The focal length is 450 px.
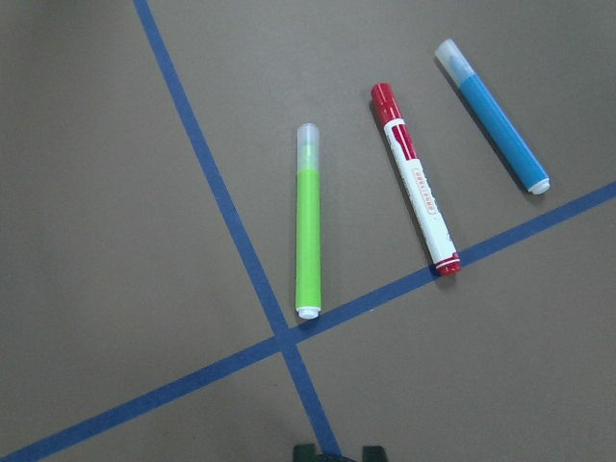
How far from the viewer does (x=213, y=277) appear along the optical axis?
288 mm

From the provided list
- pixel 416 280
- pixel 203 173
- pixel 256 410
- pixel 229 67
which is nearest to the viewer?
pixel 256 410

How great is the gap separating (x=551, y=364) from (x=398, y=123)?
0.184m

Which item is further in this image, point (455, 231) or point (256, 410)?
point (455, 231)

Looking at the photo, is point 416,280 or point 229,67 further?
point 229,67

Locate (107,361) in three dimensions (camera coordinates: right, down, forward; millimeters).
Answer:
(-122, 78, 270)

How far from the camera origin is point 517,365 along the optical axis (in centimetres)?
27.5

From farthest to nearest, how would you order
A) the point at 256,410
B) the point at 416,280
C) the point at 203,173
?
1. the point at 203,173
2. the point at 416,280
3. the point at 256,410

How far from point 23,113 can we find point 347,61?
0.796ft

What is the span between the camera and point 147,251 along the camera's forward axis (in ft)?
0.960

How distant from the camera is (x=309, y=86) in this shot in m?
0.336

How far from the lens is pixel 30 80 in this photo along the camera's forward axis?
0.333 metres

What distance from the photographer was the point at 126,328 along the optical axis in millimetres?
277

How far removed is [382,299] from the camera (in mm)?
286

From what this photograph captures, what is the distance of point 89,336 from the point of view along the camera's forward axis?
27.5 centimetres

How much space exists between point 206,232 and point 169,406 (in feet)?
0.359

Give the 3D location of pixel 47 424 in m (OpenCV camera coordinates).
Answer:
(-0.151, 0.112, 0.258)

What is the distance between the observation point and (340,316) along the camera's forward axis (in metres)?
0.282

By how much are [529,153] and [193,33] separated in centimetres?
26.6

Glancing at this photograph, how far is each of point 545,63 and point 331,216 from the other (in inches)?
8.35

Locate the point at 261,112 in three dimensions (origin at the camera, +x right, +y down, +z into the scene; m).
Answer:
(-0.034, -0.089, 0.328)

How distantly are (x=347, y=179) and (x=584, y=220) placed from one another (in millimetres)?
165
